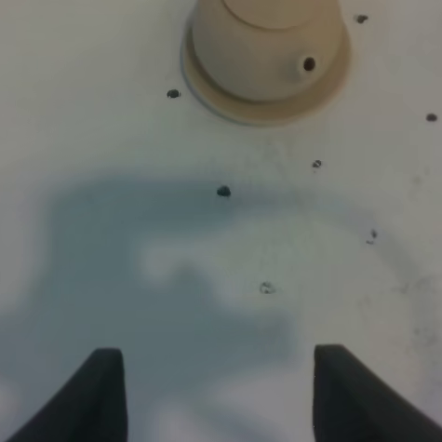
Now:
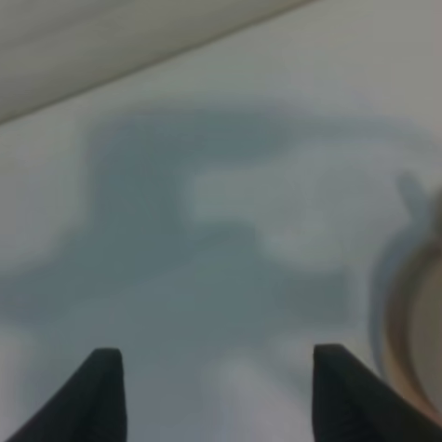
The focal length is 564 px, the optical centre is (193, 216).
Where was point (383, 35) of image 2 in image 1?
out of view
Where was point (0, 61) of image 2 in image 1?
out of view
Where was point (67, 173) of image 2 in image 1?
out of view
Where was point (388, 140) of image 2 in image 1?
out of view
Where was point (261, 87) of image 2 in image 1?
out of view
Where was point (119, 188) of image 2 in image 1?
out of view
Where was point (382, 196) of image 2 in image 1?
out of view
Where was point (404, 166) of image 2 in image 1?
out of view
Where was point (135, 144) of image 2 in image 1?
out of view
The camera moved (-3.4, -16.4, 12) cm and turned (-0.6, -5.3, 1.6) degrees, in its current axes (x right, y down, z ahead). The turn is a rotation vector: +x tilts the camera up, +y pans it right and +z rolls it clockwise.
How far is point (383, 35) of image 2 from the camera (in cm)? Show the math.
Match in image 1: out of view, so can't triangulate
Depth ≈ 31.6 cm
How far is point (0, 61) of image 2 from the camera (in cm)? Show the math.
Match in image 1: out of view, so can't triangulate
Depth ≈ 32.2 cm
